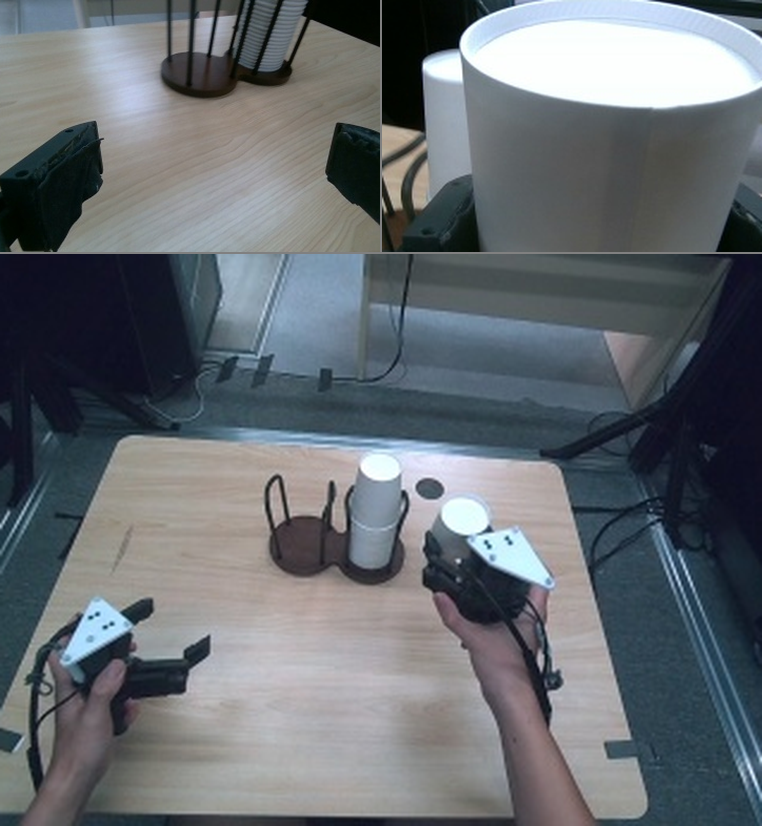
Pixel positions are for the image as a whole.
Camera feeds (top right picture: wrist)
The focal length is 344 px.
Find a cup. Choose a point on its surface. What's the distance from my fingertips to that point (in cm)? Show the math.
Where the fingertips would meet: at (589, 197), depth ≈ 11.2 cm
Cup: at (608, 184), depth ≈ 5.2 cm
Forward = object depth - fingertip depth = 5.2 - 11.2 = -6.0 cm
Right of the fingertips ≈ -0.2 cm
Down from the fingertips ≈ -0.5 cm
Distance = √(forward² + right² + down²) = √((-6.0)² + (-0.2)² + (-0.5)²) = 6.0 cm
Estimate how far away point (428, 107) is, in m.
0.19
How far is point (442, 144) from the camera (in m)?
0.19
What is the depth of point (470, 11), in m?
1.37
